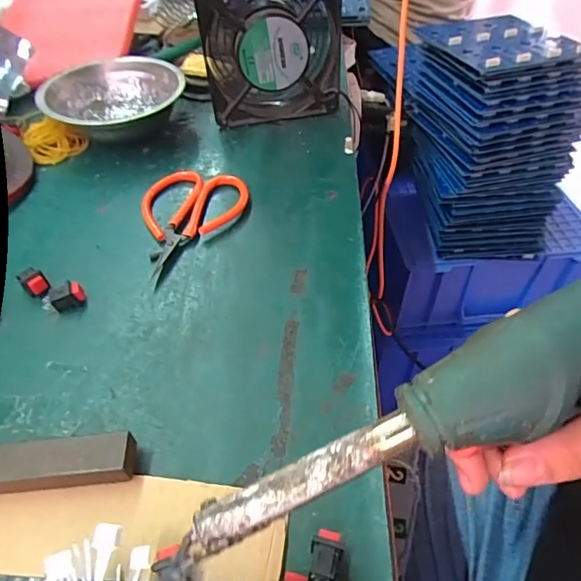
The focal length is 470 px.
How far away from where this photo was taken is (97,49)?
18.93 inches

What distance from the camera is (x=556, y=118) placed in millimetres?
615

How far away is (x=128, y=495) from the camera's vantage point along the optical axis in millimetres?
219

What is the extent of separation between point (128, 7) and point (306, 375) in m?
0.47

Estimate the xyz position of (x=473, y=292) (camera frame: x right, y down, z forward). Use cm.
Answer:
(32.3, 0.3, 82.5)

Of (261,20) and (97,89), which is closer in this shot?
(261,20)

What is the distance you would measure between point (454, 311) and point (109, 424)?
73.0 cm

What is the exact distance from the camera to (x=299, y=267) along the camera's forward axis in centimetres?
32.3

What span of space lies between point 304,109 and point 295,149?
58 millimetres

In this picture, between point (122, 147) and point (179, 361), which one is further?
point (122, 147)

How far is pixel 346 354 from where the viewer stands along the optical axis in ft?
0.89

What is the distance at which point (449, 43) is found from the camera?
2.058 feet

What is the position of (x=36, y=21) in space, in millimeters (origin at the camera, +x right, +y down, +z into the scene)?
(-273, -289, 501)

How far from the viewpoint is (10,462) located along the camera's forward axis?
0.21m

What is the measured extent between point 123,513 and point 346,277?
0.19 meters

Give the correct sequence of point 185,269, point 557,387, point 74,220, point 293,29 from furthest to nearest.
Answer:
1. point 293,29
2. point 74,220
3. point 185,269
4. point 557,387

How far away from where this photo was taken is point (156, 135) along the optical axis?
434mm

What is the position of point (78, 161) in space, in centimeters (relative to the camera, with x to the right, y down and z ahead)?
(-18.8, -11.4, 41.4)

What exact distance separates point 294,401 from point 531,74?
1.807 feet

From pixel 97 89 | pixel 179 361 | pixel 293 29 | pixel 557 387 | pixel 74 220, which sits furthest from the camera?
pixel 97 89

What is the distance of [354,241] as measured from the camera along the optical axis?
334 millimetres

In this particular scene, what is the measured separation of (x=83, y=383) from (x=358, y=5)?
0.60m

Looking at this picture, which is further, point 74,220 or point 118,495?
point 74,220
